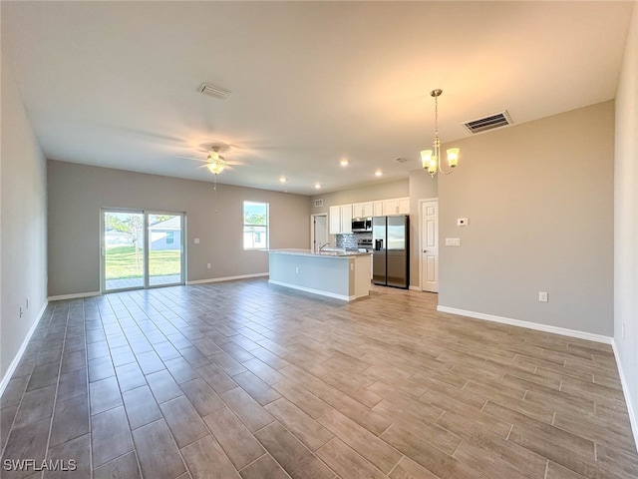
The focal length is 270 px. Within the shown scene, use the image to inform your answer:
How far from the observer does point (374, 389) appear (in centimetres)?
221

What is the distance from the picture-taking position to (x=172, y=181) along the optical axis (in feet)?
22.4

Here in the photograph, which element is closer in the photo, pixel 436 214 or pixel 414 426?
pixel 414 426

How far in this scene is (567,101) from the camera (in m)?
3.02

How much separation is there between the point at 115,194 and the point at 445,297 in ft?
23.4

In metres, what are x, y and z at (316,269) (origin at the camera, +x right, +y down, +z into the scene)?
(-0.06, 0.68, 5.94)

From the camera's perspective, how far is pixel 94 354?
288cm

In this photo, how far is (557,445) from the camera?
1.62m

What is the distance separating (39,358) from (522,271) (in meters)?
5.80

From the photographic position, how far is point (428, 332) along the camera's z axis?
348 centimetres

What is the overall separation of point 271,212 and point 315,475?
309 inches

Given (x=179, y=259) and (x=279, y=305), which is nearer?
(x=279, y=305)

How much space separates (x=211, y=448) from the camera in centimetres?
159

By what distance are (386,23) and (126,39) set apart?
6.48 feet

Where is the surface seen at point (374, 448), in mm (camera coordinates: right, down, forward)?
(330, 1245, 1591)

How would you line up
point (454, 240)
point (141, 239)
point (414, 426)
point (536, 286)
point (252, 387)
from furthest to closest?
point (141, 239), point (454, 240), point (536, 286), point (252, 387), point (414, 426)

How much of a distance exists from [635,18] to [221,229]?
7792 millimetres

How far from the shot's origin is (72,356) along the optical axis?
2830mm

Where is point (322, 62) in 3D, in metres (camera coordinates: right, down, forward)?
(0.03, -1.55, 2.34)

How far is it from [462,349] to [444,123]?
2.85m

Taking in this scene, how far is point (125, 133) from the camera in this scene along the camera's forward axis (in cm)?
395

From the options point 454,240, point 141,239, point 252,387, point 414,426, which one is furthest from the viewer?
point 141,239

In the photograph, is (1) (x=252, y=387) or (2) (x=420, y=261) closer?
(1) (x=252, y=387)
